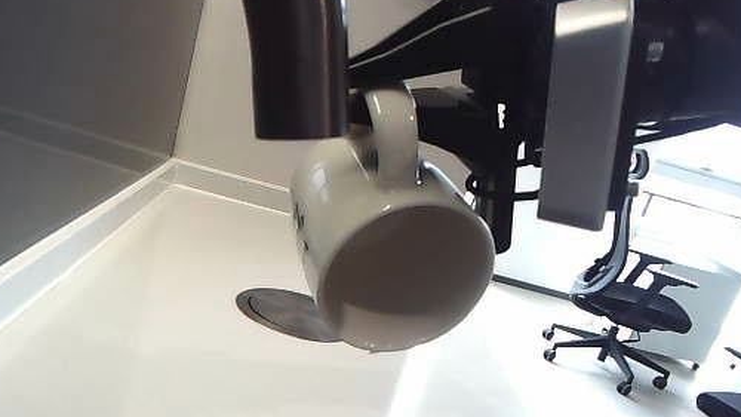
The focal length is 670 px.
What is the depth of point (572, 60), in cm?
21.3
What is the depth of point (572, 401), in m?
2.813
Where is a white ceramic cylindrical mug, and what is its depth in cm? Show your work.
Pixel: (397, 254)
Endpoints: (305, 270), (453, 185)
Apparent size = sqrt((453 - 305)^2 + (270 - 185)^2) = 171 px
Real size: about 8.0 cm
Depth = focal length * real size / apparent size = 670 * 8.0 / 171 = 31.3 cm
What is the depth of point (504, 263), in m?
4.360
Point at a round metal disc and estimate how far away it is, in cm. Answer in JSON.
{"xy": [286, 310], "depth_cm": 90.2}
